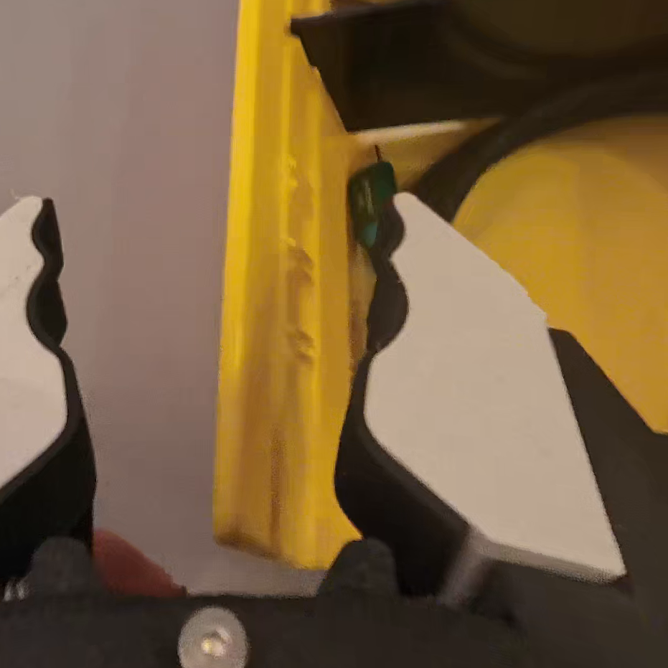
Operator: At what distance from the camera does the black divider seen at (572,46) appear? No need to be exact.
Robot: About 179 mm from the camera.
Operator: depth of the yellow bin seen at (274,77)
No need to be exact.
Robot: About 150 mm from the camera.
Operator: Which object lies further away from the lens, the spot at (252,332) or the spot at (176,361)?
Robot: The spot at (176,361), it's more distant.
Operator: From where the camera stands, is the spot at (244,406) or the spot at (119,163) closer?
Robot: The spot at (244,406) is the nearer one.
